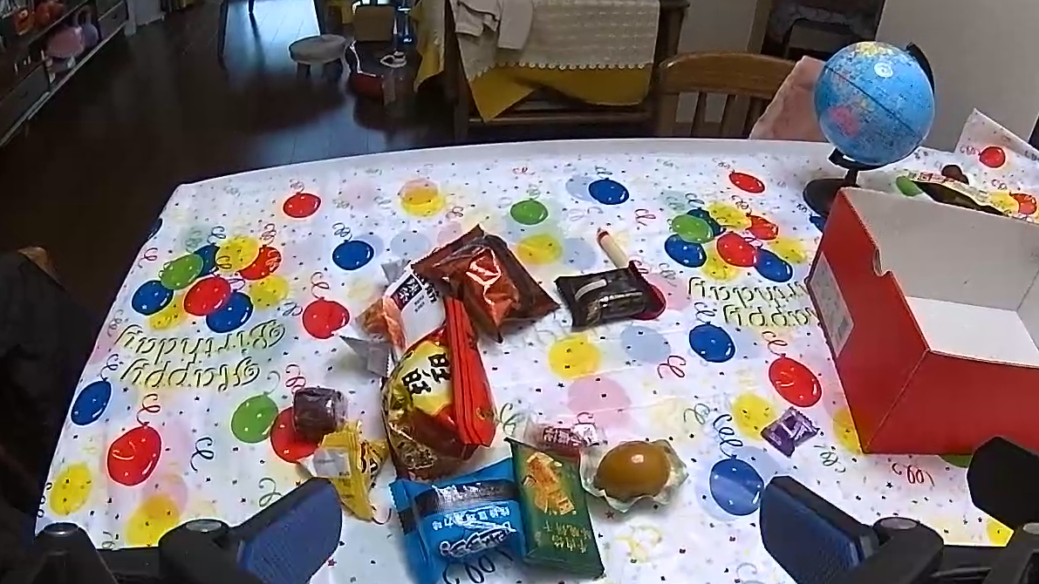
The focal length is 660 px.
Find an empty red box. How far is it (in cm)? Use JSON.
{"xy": [969, 397], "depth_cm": 39.8}
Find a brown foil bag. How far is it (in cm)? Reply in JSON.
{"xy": [485, 279], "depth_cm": 49.5}
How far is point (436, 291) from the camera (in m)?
0.506
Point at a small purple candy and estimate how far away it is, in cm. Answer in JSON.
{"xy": [790, 429], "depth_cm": 45.7}
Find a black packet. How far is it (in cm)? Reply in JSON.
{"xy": [607, 294], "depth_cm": 52.9}
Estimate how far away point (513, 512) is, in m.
0.357
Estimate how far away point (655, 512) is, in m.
0.403
